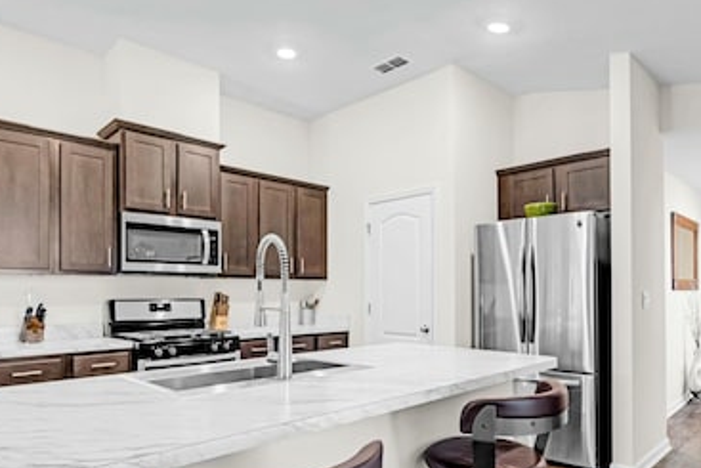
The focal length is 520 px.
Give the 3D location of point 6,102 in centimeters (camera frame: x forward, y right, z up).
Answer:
(370, -232, 86)

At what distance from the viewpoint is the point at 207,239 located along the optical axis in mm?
4068

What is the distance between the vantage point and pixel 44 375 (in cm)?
304

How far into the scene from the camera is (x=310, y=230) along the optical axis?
4943 mm

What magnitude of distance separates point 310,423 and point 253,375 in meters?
0.82

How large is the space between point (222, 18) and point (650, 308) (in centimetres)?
358

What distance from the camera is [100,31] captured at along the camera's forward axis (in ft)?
12.3

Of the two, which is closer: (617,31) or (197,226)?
(617,31)

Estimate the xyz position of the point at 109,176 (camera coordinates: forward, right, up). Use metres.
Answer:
(3.74, -1.68, 0.38)

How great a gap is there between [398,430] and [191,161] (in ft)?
9.57

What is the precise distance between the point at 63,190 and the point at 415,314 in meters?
2.69

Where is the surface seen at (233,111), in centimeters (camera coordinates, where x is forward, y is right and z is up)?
(492, -106, 109)

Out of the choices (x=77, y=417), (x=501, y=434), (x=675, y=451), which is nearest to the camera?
(x=77, y=417)

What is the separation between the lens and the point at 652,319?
12.2ft

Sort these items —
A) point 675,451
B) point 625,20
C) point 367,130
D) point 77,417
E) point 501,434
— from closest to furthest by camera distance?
1. point 77,417
2. point 501,434
3. point 625,20
4. point 675,451
5. point 367,130

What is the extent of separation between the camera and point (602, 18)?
312 centimetres

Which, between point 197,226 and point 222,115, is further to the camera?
point 222,115

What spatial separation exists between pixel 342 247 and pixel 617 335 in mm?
2511

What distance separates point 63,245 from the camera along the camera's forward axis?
11.5 feet

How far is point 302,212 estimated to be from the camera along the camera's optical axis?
16.1 ft

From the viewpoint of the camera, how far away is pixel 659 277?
12.7ft

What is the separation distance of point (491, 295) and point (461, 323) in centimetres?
32

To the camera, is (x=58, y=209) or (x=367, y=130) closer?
(x=58, y=209)
